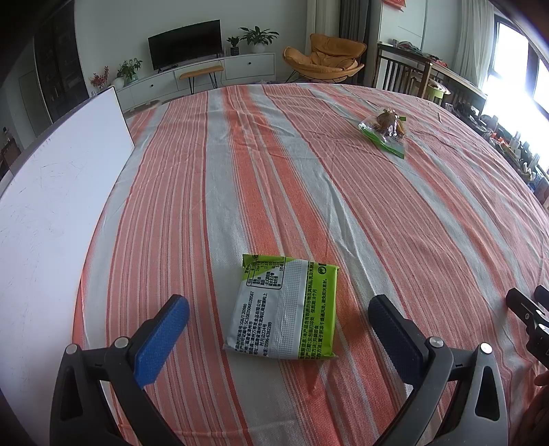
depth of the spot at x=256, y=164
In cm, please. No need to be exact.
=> That's 19 cm.
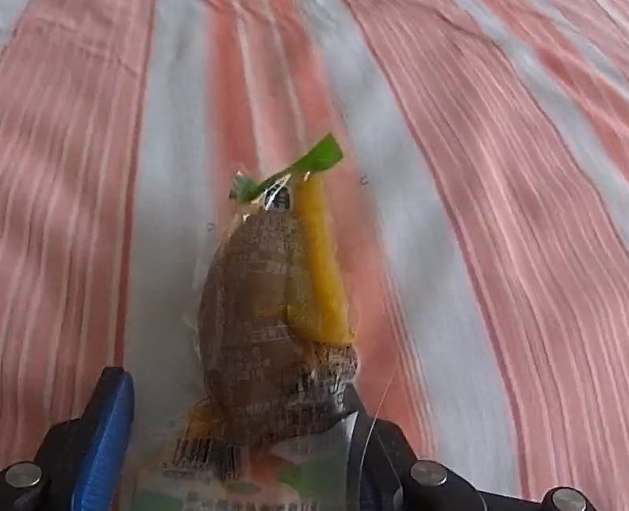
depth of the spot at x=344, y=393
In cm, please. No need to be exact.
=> That's 10 cm.
